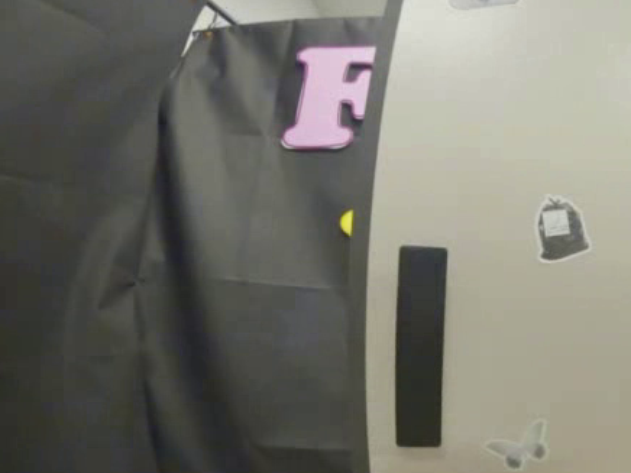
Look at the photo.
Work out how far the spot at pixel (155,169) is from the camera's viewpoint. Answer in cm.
122.9 centimeters

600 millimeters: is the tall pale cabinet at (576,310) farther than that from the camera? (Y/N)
N

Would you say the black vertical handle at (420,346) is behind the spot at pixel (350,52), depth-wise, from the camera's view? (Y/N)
N

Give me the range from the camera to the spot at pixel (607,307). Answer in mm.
330 millimeters

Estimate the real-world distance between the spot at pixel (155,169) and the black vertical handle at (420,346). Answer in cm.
106.4 centimeters

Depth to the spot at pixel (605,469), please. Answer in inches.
12.5 inches

